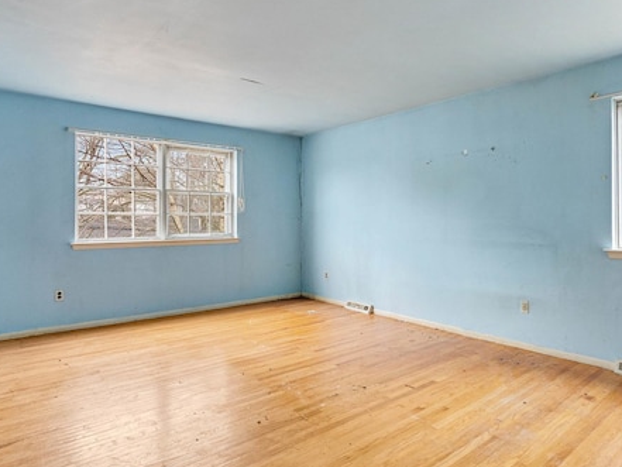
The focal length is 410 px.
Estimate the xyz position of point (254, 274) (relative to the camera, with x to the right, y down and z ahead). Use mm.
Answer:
(-768, 575, 6138)

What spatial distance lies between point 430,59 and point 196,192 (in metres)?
3.62

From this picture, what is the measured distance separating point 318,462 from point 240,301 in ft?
13.3

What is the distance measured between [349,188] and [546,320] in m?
3.01

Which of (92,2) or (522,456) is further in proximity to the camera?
(92,2)

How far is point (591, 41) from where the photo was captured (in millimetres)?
2704

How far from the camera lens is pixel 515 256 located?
145 inches

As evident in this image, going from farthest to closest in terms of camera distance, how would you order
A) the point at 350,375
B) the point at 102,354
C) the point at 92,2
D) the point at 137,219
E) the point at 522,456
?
the point at 137,219 > the point at 102,354 > the point at 350,375 > the point at 92,2 > the point at 522,456

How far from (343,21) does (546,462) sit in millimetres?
2763

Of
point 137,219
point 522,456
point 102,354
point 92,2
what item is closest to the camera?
point 522,456

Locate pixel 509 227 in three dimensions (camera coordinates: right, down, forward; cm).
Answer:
(190, -5, 373)

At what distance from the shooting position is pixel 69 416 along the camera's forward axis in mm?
2762

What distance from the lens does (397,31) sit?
2.75 m

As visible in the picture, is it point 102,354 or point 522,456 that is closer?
point 522,456

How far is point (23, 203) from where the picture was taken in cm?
463

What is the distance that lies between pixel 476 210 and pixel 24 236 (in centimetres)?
461

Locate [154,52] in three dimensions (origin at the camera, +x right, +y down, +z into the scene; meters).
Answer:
(-1.18, -1.39, 3.30)

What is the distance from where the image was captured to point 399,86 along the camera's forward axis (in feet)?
13.0

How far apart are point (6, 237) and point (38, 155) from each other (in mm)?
879

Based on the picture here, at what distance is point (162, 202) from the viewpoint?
5.46 m

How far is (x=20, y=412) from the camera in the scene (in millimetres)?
2859

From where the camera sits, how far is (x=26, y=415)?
9.22 ft

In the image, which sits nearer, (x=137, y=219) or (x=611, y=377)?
(x=611, y=377)
